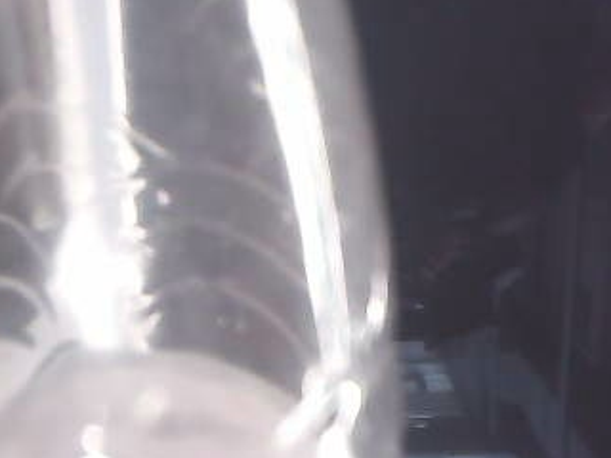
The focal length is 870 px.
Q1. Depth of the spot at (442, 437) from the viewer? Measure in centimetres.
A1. 51.3 cm.

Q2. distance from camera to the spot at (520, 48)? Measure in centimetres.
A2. 47.6 cm.

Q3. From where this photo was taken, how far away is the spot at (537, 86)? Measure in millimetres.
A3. 479 mm.

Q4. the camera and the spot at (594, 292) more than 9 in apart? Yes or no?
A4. Yes.

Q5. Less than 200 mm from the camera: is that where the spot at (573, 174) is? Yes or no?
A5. No.

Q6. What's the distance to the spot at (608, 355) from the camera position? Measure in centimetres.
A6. 50.0 cm.

